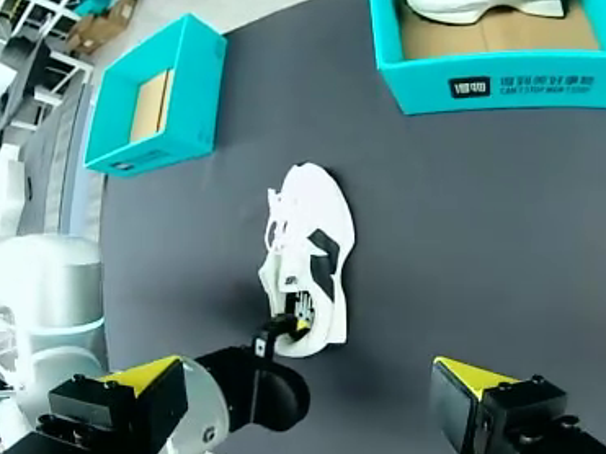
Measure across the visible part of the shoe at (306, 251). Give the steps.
Actual size ~ 29.0 cm
Edges: (298, 357), (313, 163)
Apparent size = sqrt((313 - 298)**2 + (357 - 163)**2) = 195 px
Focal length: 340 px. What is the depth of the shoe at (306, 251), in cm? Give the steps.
Depth = focal length * actual size / apparent size = 340 * 29.0 / 195 = 50.6 cm
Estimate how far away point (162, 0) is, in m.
2.394
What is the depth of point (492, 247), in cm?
42.7
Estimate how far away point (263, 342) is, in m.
0.378
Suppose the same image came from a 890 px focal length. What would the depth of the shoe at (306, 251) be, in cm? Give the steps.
Depth = focal length * actual size / apparent size = 890 * 29.0 / 195 = 132.4 cm
